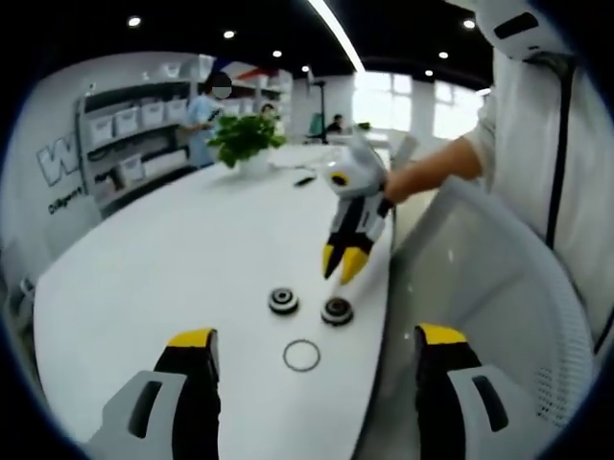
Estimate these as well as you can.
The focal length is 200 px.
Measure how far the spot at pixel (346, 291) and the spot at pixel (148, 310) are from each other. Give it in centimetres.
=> 33.9 centimetres
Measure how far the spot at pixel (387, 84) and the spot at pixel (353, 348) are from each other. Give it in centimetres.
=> 552.9 centimetres
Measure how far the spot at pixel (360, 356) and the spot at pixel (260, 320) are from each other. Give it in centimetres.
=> 14.0 centimetres
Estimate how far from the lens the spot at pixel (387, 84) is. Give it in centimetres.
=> 375.4 centimetres
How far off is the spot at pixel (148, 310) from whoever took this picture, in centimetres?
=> 24.5 centimetres
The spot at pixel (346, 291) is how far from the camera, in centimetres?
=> 30.2 centimetres
